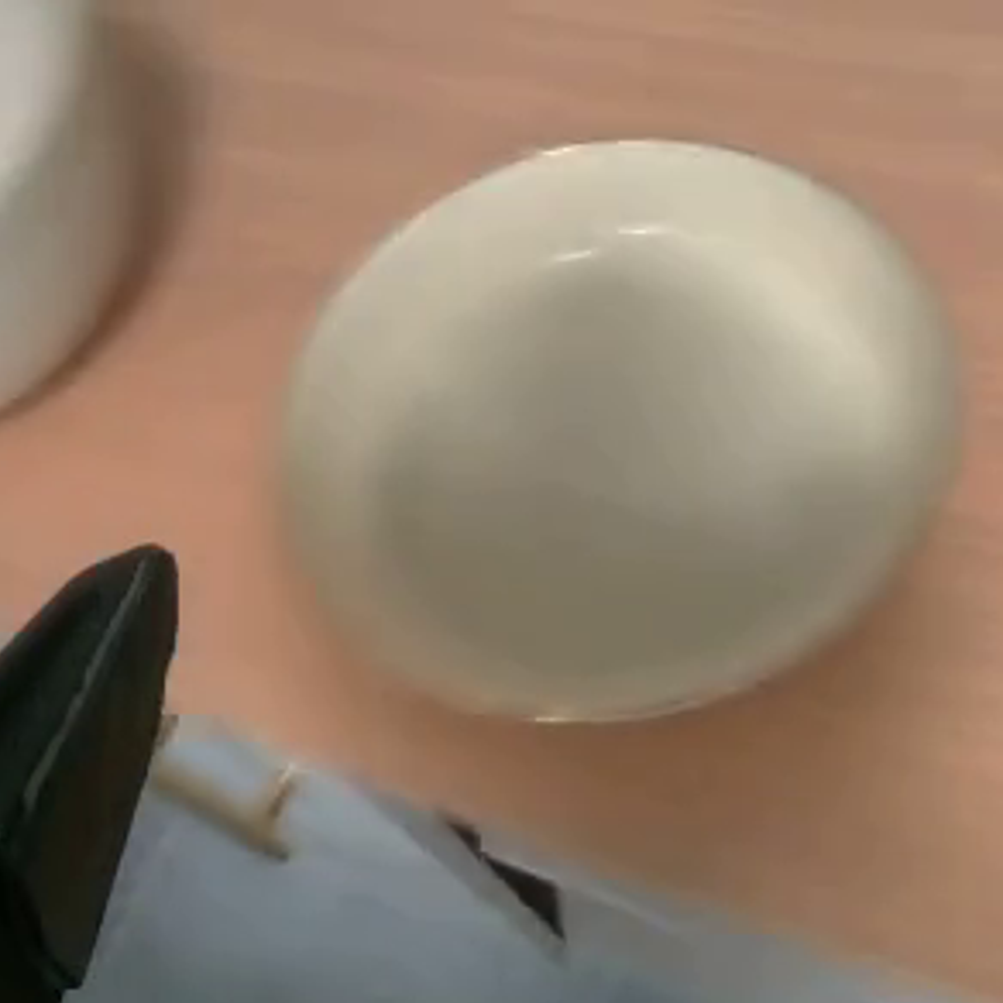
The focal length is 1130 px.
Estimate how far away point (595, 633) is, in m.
0.222
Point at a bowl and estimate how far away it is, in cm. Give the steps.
Pixel: (623, 396)
Opposite edges: (286, 431), (956, 431)
Apparent size = 956 - 286 = 670 px
True size: about 14.3 cm
Depth = focal length * true size / apparent size = 1130 * 14.3 / 670 = 24.1 cm
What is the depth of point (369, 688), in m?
0.234
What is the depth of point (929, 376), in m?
0.227
